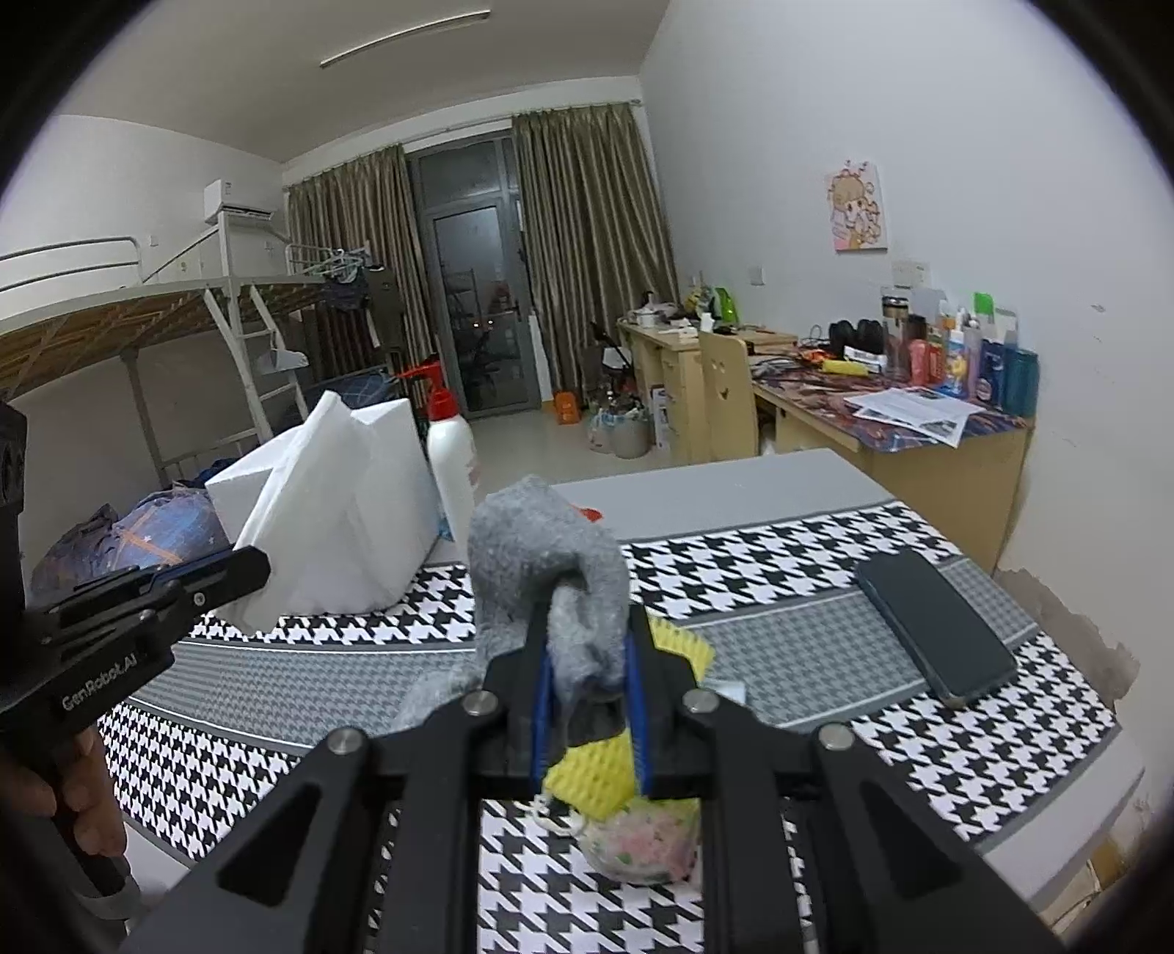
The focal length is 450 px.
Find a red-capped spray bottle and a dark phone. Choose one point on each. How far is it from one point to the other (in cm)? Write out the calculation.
Red-capped spray bottle: at (450, 445), depth ≈ 38.7 cm
Dark phone: at (952, 643), depth ≈ 22.5 cm
Gap across the image ≈ 40.5 cm
Depth gap = 38.7 − 22.5 = 16.2 cm
Straight-line distance = √(gap across the image² + depth gap²) = √(40.5² + 16.2²) = 43.6 cm
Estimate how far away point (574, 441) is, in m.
3.119
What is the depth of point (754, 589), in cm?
34.8
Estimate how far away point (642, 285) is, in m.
3.496
